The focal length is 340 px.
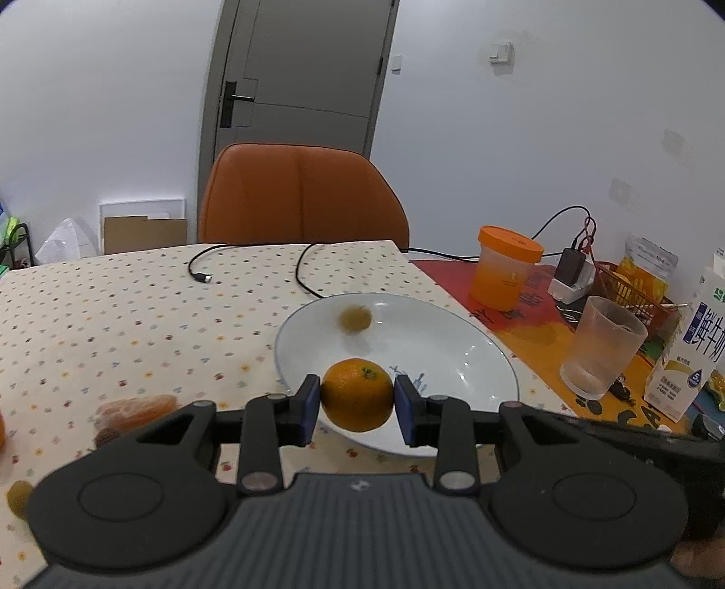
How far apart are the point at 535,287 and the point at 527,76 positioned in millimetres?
710

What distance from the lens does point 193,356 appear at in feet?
0.906

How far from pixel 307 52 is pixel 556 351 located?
1.653 meters

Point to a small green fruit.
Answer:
(18, 499)

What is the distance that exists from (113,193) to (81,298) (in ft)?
4.483

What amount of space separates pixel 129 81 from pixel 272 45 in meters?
0.698

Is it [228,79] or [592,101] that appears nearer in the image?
[592,101]

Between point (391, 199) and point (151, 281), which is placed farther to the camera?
point (391, 199)

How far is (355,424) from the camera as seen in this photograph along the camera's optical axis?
13.4 centimetres

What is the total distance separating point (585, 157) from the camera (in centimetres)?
68.0

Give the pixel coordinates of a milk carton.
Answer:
(693,354)

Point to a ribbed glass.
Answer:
(601, 347)

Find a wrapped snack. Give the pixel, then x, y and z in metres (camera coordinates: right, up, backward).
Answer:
(136, 408), at (-0.155, -0.073, -0.188)

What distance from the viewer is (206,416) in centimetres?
8.5

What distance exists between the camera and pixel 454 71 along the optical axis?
3.467 feet

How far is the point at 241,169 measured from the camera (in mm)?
562

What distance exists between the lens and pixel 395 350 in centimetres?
33.0

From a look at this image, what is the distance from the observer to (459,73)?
40.62 inches

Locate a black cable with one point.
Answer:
[201, 277]

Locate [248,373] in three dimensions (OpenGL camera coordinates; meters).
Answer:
(-0.095, -0.060, -0.272)

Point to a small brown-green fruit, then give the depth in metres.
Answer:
[356, 317], 0.332 metres

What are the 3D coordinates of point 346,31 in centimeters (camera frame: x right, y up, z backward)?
(-6.9, 136.8, -130.3)

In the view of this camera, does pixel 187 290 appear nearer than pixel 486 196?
Yes
